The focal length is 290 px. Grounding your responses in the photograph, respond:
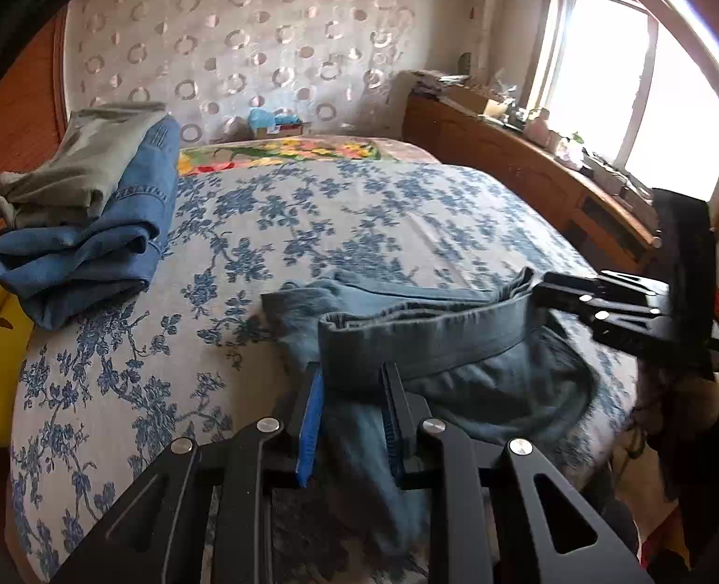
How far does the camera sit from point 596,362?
0.19 metres

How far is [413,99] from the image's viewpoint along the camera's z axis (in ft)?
5.78

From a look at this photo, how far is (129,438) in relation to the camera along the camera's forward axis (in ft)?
0.35

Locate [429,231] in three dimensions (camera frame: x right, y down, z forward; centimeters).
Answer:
(7.3, -6.3, 29.0)

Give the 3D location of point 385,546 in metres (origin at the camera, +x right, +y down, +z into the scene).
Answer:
(0.013, 0.117, 0.094)

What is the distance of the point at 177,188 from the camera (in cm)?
29.5

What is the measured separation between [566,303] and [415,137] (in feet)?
6.90

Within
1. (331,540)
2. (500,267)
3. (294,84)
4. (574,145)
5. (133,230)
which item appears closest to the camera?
(331,540)

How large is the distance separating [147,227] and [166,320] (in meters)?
0.07

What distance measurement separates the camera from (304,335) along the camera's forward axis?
0.15m

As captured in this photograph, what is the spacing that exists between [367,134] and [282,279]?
202.5cm

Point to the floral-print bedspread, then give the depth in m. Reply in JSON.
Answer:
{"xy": [339, 220], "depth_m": 0.277}

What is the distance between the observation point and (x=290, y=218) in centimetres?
26.9

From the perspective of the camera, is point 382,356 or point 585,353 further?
point 585,353

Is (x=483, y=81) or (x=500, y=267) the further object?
(x=483, y=81)

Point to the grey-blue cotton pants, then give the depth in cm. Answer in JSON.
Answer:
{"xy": [452, 333], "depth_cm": 13.8}

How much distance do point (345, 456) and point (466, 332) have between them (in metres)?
0.09

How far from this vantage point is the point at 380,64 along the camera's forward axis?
1520 mm

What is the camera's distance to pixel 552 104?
125.5 centimetres
